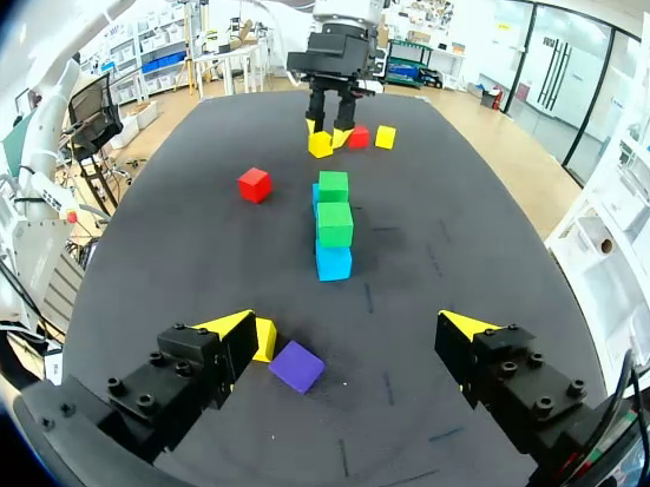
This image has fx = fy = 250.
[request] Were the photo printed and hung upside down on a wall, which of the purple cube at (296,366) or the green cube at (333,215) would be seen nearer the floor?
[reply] the green cube
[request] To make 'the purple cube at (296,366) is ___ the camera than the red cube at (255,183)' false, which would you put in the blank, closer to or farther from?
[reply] farther from
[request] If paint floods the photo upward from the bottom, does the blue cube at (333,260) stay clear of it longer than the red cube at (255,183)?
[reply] no
